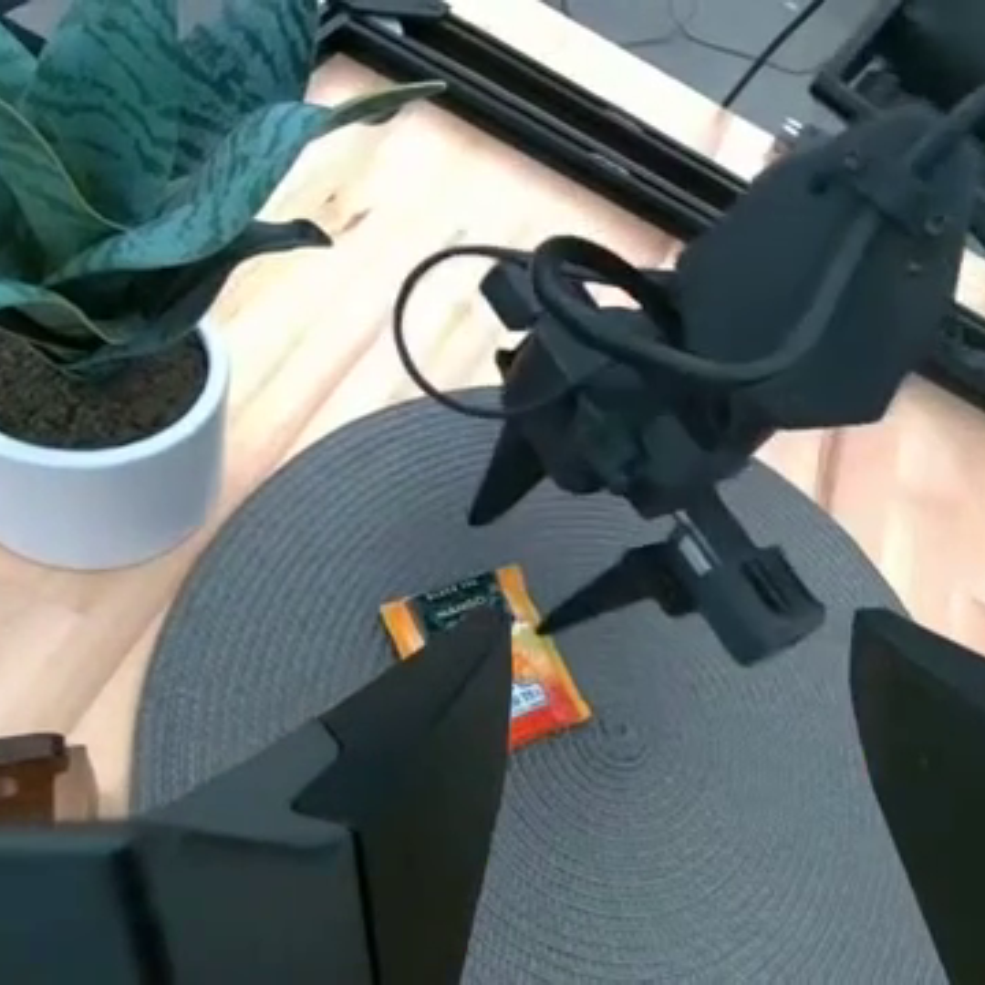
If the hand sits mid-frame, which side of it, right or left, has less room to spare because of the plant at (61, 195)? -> Left
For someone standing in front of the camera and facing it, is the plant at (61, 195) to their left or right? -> Right
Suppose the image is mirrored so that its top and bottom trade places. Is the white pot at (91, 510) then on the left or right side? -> Left
